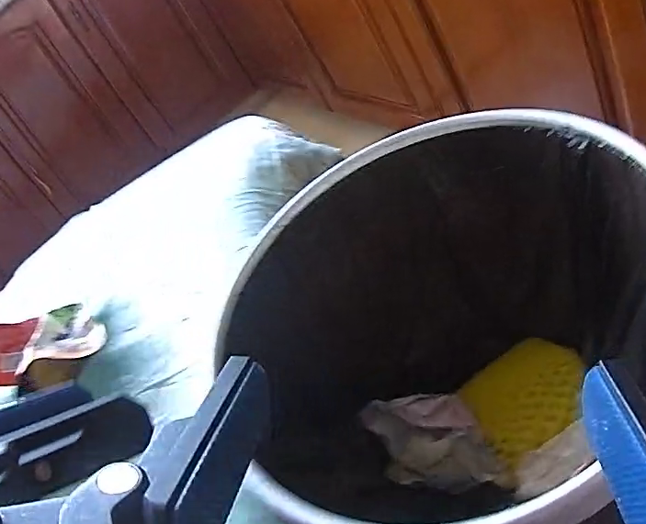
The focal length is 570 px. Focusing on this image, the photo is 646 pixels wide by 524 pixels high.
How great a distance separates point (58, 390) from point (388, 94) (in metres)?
0.979

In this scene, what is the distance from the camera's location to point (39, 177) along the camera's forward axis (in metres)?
1.514

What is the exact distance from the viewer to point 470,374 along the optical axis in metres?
0.347

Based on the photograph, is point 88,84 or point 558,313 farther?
point 88,84

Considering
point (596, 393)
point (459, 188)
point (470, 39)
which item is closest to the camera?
point (596, 393)

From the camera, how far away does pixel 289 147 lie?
0.452 metres

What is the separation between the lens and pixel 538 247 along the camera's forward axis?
0.291 meters

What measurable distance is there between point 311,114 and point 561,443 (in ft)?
4.262

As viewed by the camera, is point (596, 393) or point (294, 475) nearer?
point (596, 393)

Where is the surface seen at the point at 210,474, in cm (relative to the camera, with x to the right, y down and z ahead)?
(-2.0, 3.6, 9.0)

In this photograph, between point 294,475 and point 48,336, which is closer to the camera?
point 294,475

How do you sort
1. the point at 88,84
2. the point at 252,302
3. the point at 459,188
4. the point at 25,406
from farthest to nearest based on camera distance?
1. the point at 88,84
2. the point at 459,188
3. the point at 252,302
4. the point at 25,406

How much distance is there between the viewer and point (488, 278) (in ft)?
1.031

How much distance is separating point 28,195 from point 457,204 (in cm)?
155.4

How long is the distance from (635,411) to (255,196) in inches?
12.75

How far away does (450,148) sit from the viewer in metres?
0.280

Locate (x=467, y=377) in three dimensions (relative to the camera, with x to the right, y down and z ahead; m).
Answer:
(0.090, 0.075, 0.348)

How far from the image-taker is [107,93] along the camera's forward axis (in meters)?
1.516

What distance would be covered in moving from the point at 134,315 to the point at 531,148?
27.1 cm

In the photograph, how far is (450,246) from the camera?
0.308m

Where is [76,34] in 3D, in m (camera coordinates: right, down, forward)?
(-0.721, -0.616, 1.402)

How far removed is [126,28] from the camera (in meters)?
1.461

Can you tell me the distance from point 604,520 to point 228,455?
12.5 centimetres
